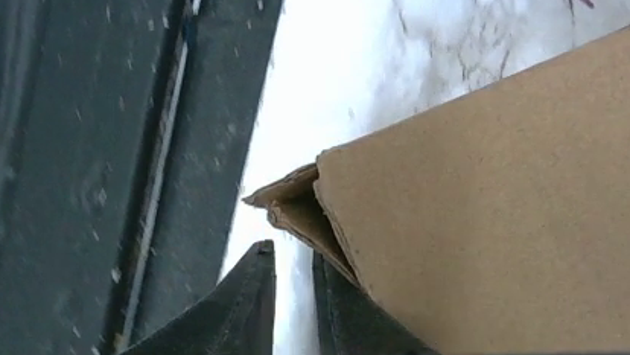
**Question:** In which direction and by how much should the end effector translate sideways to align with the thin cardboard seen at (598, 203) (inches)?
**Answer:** 2.2 in right.

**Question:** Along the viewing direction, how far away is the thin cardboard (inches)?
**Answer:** 4.2 in.

